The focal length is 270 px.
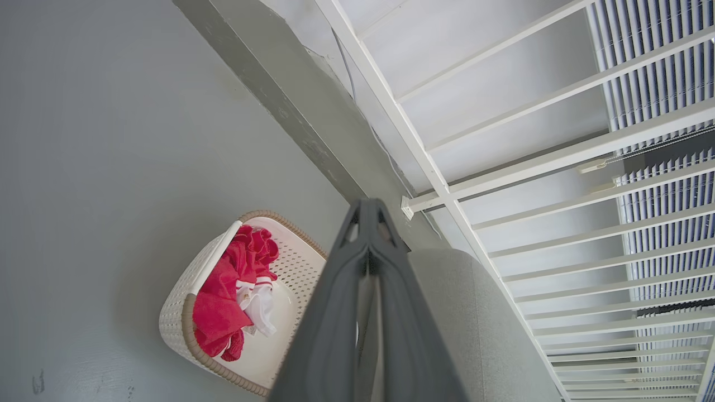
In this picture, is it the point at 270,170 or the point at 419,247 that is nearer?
the point at 270,170

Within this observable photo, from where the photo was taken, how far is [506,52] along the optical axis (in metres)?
0.831

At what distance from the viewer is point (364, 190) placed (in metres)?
0.829

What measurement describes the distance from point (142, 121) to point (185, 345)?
0.374 m

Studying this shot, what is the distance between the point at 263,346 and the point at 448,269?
435 millimetres

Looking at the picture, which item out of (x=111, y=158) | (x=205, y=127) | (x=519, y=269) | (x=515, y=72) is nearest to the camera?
(x=111, y=158)

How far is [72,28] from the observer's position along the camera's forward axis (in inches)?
15.66

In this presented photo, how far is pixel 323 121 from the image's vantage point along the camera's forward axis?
765mm

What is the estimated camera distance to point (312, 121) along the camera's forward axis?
0.723 metres

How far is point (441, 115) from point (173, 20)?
843 mm

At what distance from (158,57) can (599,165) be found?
47.70 inches

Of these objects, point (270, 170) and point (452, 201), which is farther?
point (452, 201)

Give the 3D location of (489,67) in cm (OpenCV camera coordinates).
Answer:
(43.1, -40.4, 87.0)

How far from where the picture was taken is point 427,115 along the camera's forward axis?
1.027 meters

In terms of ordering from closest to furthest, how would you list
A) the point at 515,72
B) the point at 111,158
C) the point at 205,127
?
the point at 111,158, the point at 205,127, the point at 515,72

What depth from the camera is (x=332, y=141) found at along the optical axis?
0.771m

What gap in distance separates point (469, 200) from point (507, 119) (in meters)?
0.520

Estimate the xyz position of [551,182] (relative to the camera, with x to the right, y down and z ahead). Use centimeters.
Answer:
(75.2, -3.4, 103.4)

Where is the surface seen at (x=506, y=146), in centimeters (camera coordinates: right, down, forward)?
(57.5, -17.6, 103.6)

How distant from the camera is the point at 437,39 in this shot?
85.6cm

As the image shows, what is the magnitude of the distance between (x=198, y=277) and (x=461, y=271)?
0.555 metres

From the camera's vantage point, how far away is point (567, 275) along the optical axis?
1.150 meters

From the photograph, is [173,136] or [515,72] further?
[515,72]
